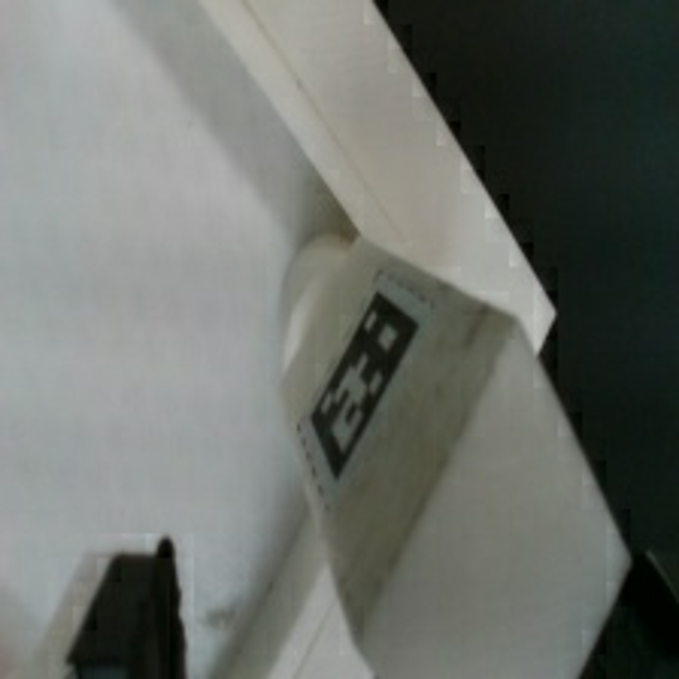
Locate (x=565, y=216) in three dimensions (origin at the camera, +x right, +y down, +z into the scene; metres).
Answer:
(0.079, -0.024, 0.171)

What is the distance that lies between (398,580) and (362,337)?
1.54 inches

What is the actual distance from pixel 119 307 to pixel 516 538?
0.417 feet

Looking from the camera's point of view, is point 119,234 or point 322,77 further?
point 119,234

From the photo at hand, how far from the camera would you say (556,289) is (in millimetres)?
175

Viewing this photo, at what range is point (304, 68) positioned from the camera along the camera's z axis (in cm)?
12.4

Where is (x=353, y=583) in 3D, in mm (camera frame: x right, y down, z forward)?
(1, 20, 70)

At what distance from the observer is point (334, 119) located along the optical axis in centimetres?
12.7

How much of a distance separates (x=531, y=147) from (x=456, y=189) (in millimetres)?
46

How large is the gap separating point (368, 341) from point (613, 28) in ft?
0.407

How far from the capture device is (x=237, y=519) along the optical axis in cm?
16.8

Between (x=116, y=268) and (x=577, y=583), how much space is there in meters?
0.134

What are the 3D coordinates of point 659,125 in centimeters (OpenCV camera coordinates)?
(11.3, -4.2, 17.1)

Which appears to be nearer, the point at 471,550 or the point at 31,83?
the point at 471,550

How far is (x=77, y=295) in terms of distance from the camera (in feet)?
0.485

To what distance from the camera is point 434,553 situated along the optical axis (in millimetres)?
67

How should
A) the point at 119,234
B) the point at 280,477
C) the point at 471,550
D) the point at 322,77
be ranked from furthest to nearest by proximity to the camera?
the point at 280,477 → the point at 119,234 → the point at 322,77 → the point at 471,550

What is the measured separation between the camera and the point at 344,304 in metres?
0.116

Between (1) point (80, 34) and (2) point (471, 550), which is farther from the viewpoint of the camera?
(1) point (80, 34)

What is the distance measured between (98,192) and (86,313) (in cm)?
2.2

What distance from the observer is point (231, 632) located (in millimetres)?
174

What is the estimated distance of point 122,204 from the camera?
0.479ft

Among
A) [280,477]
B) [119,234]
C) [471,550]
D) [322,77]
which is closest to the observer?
[471,550]
